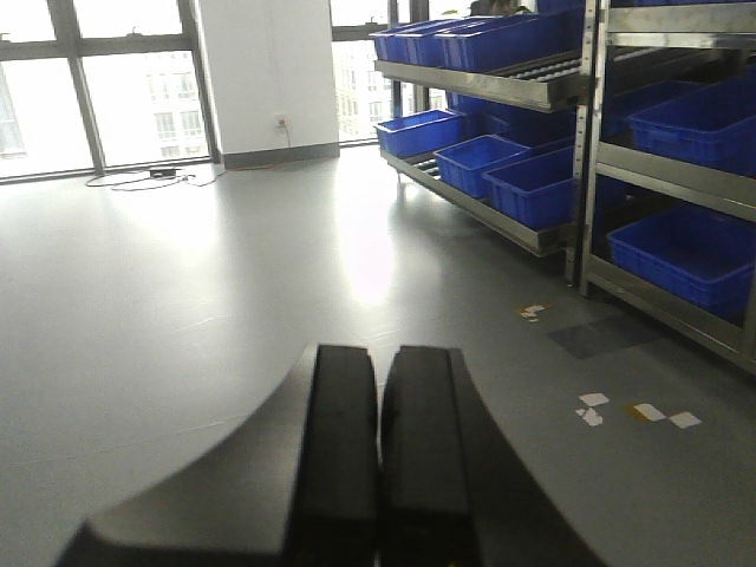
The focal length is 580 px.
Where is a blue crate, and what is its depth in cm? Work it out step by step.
Pixel: (504, 152)
Edge pixels: (443, 180), (529, 150)
Size in the image = sqrt((529 - 443)**2 + (180 - 150)**2) = 91 px
Physical size ~ 42.3 cm
Depth = focal length * physical size / size in the image = 580 * 42.3 / 91 = 269.6 cm
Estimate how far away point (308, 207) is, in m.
3.34
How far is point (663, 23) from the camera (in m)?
1.56
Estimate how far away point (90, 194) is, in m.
3.96
